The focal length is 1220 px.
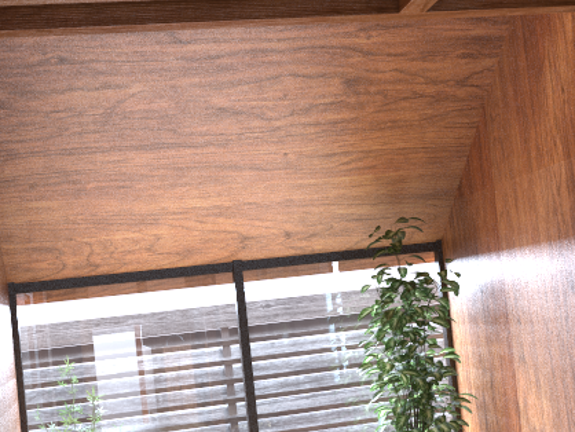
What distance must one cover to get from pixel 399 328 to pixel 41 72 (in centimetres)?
219

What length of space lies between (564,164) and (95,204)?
2394mm

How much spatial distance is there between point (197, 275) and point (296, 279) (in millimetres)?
548

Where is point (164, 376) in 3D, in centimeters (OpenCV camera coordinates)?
(-66, 87, 674)

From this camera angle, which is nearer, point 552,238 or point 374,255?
point 552,238

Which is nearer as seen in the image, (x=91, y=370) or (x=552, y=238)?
(x=552, y=238)

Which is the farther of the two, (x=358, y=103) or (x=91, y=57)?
(x=358, y=103)

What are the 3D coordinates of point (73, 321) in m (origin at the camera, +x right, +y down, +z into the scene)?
(-1.13, 0.56, 6.69)

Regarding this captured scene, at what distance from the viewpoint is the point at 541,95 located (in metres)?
5.28

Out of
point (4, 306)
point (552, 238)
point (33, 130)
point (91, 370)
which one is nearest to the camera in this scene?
point (552, 238)

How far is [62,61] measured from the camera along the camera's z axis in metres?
5.35

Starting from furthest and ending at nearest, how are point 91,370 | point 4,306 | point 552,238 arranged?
point 91,370 → point 4,306 → point 552,238

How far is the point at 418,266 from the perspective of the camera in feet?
23.0

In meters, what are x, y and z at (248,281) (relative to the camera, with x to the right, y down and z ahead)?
(-0.21, 0.36, 6.85)

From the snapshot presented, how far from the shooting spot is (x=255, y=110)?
581 cm

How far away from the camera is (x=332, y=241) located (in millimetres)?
6834

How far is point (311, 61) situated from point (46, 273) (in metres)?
1.98

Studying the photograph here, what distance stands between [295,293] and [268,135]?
1233 millimetres

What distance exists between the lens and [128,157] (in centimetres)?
595

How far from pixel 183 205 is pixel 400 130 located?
1176mm

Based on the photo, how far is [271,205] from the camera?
6.46 meters

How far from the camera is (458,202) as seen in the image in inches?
261

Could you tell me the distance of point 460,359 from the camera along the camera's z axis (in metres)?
6.86
